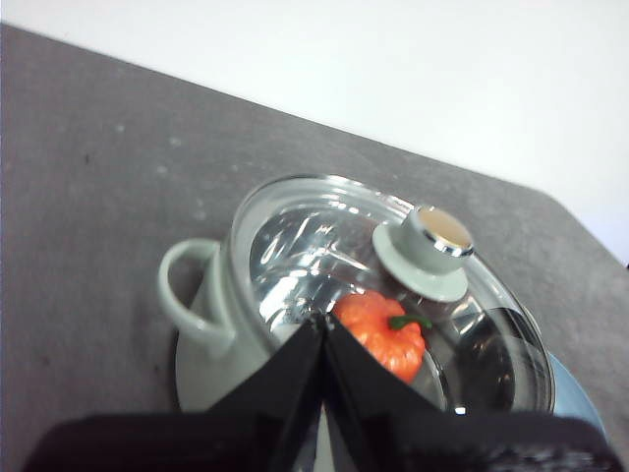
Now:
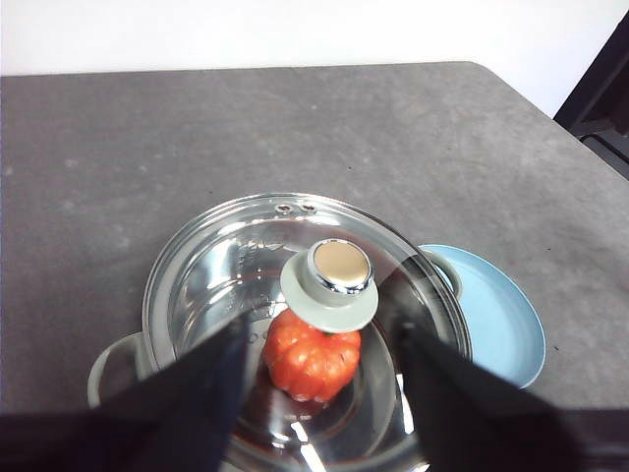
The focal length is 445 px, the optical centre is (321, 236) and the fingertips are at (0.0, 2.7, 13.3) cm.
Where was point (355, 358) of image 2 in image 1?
[417, 361]
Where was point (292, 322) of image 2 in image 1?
[359, 301]
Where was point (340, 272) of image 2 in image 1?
[442, 232]
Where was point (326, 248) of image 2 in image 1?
[431, 214]
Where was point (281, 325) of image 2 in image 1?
[346, 303]
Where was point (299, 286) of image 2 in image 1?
[392, 247]
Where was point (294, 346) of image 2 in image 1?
[357, 324]
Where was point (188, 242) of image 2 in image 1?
[282, 196]
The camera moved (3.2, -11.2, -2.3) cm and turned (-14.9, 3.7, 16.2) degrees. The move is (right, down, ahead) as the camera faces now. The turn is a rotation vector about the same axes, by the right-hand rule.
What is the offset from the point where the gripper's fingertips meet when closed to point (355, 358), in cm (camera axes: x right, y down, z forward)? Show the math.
Same point in image 1: (417, 361)
Lens distortion: small
Without the rotation = (417, 361) rotated by (14.9, -3.7, -16.2) degrees = (399, 217)
Shift in y = 217 - 358 = -141 px
Pixels from centre = 217 - 236 = -19 px
Depth = (focal length · move down - pixels from centre · move ahead) / shift = (445 · (-11.2) - (-19) · (-2.3)) / (-141) = (-4984 - 43.7) / (-141) = -5027.7 / (-141) = 35.7 cm
Right of the camera = (x - centre x) · depth / focal length = (355 - 321) · 35.7 / 445 = 2.7 cm
Down from the camera = (y - centre y) · depth / focal length = (358 - 236) · 35.7 / 445 = 9.8 cm
Offset = (right, down, depth) - fingertips = (2.7, 9.8, 35.7) - (0.0, 2.7, 13.3) = (2.7, 7.1, 22.4) cm
Between the fingers? no
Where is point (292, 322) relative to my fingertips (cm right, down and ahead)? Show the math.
Same point in image 1: (359, 301)
Lens distortion: small
Without the rotation = (359, 301) rotated by (14.9, -3.7, -16.2) degrees = (331, 177)
Shift in y = 177 - 322 = -145 px
Pixels from centre = 177 - 236 = -59 px
Depth = (focal length · move down - pixels from centre · move ahead) / shift = (445 · (-11.2) - (-59) · (-2.3)) / (-145) = (-4984 - 135.7) / (-145) = -5119.7 / (-145) = 35.3 cm
Right of the camera = (x - centre x) · depth / focal length = (292 - 321) · 35.3 / 445 = -2.3 cm
Down from the camera = (y - centre y) · depth / focal length = (322 - 236) · 35.3 / 445 = 6.8 cm
Offset = (right, down, depth) - fingertips = (-2.3, 6.8, 35.3) - (0.0, 2.7, 13.3) = (-2.3, 4.1, 22.0) cm
Between the fingers? no
